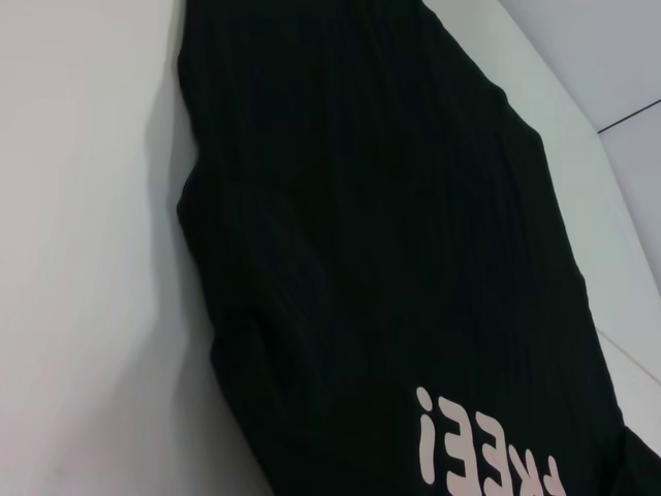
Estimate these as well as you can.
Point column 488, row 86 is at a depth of 69.9 cm.
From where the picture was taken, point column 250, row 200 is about 26.5 cm away.
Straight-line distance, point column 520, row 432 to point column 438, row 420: 10.2 cm.
